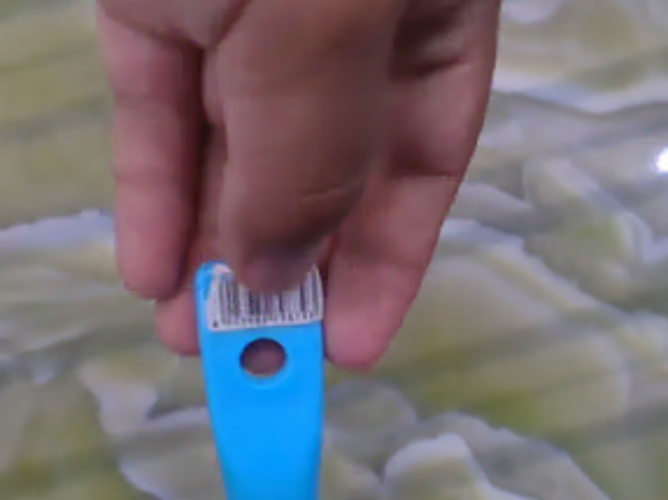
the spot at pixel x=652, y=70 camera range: 14in
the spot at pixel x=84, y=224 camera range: 14in
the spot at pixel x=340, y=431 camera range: 15in
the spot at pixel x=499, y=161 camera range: 14in
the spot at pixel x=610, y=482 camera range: 15in
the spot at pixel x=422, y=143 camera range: 7in
